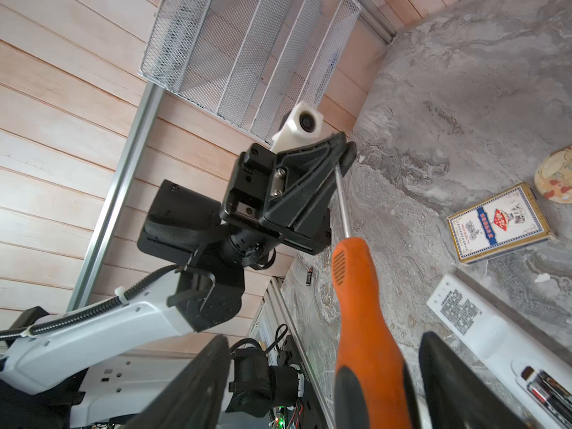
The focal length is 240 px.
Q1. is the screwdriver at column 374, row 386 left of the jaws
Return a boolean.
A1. False

